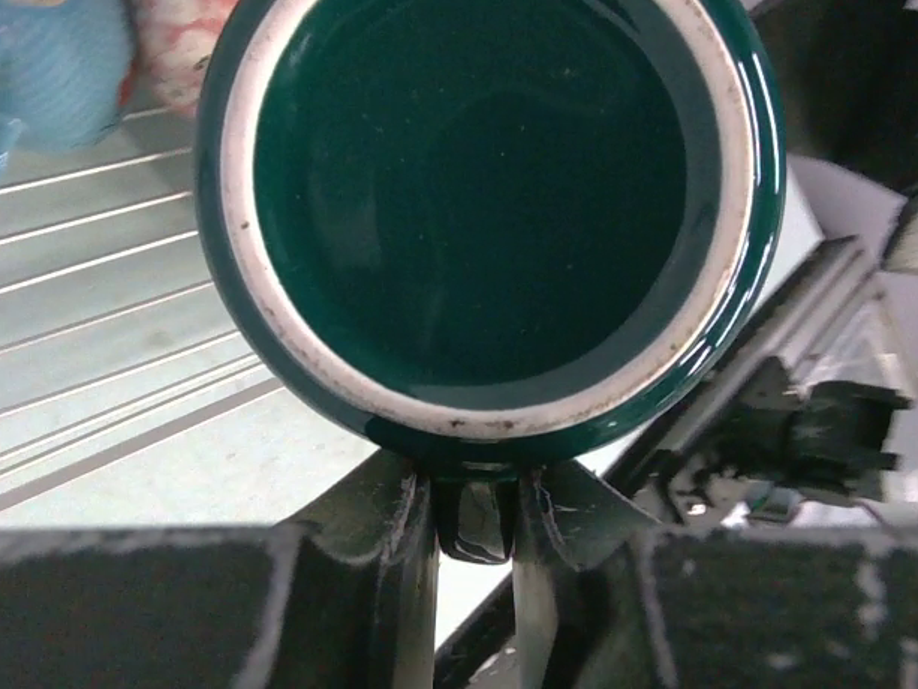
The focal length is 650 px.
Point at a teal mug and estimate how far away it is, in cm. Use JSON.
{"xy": [488, 146], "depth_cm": 8.2}
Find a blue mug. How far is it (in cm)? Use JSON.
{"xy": [35, 36], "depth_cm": 23.7}
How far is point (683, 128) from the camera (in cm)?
8.0
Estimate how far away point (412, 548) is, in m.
0.07
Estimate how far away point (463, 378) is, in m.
0.09
